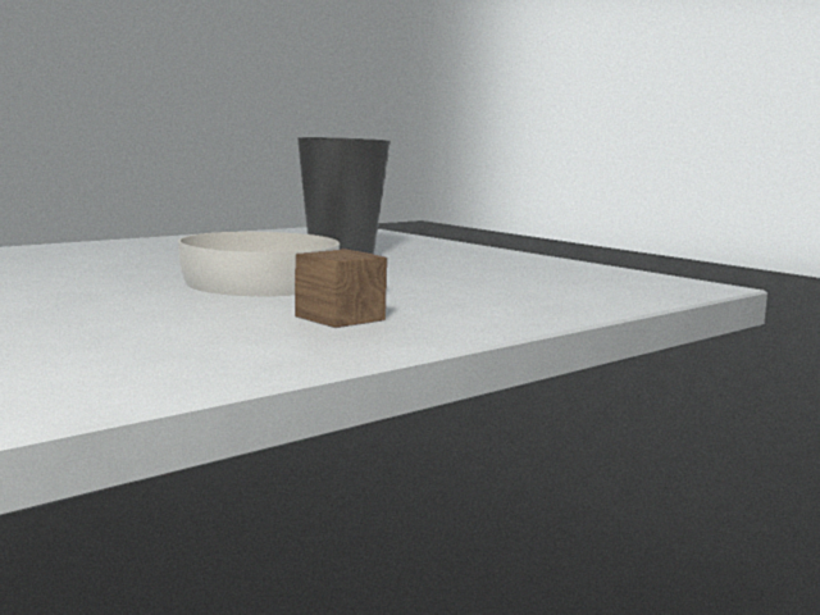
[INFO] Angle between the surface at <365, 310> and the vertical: 0°
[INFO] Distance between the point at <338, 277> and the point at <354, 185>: 0.270 meters
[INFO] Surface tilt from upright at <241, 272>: 7°
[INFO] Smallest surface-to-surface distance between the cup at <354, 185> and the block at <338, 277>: 0.209 meters
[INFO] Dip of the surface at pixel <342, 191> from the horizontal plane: 83°
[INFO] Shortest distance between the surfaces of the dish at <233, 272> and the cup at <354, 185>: 0.065 meters
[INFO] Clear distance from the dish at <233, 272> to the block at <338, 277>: 0.057 meters
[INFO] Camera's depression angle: 11°
